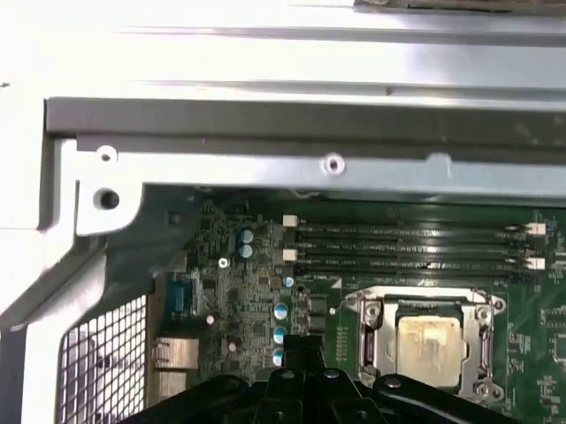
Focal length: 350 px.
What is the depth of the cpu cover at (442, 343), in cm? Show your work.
True size: about 8.2 cm
Edge pixels: (358, 341), (490, 345)
Size in pixels = sqrt((490 - 358)^2 + (345 - 341)^2) = 132 px
Distance from the camera = focal length * true size / size in pixels = 350 * 8.2 / 132 = 21.7 cm
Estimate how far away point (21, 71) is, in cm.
24.7
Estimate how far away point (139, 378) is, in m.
0.181
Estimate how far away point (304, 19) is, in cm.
25.2
